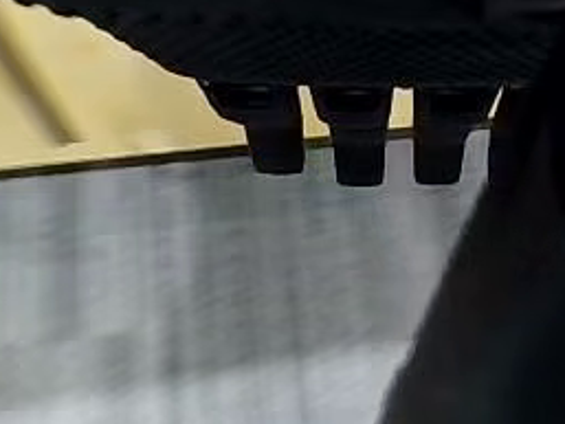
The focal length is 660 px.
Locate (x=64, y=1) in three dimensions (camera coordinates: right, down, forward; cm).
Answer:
(-1.7, -1.7, 6.0)

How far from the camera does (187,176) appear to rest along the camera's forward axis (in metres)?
0.68

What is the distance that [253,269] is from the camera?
63.7 centimetres

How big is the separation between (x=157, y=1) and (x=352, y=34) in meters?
0.02

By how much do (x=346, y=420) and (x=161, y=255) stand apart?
0.753ft

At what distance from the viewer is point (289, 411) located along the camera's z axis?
58.1cm

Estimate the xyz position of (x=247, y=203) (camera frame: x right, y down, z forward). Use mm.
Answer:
(-31, -8, 665)

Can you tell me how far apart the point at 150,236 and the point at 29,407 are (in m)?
0.18

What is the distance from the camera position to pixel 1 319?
63.4cm

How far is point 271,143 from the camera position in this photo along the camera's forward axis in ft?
0.45

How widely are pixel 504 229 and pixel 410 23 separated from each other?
0.061 feet

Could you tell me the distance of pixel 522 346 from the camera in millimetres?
50

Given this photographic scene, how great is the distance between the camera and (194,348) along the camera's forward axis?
0.61m

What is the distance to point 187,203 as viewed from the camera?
669mm

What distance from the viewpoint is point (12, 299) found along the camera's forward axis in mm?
642

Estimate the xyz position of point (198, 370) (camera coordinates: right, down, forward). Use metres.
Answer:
(-0.071, 0.140, 0.602)

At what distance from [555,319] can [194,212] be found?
2.056ft
